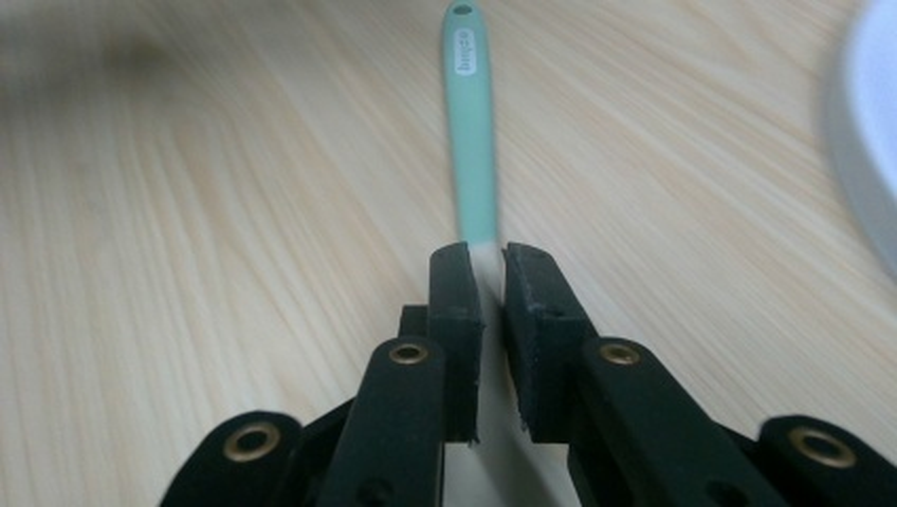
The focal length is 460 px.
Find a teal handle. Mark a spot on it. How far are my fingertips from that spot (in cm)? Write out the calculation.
Where the fingertips would meet: at (483, 288), depth ≈ 11.2 cm
Teal handle: at (466, 45), depth ≈ 15.0 cm
Ahead = object depth - fingertip depth = 15.0 - 11.2 = 3.8 cm
Right of the fingertips ≈ -0.2 cm
Down from the fingertips ≈ -7.7 cm
Distance = sqrt(ahead^2 + right^2 + down^2) = sqrt(3.8^2 + (-0.2)^2 + (-7.7)^2) = 8.6 cm
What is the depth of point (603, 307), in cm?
11.3
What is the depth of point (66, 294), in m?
0.124
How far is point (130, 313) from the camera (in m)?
0.120
